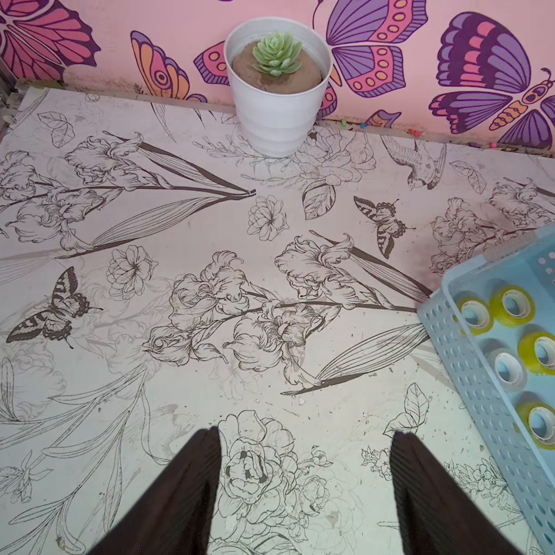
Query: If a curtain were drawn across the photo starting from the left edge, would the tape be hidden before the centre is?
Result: No.
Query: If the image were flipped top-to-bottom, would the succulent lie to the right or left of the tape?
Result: Left.
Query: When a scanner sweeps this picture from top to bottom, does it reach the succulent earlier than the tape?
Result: Yes.
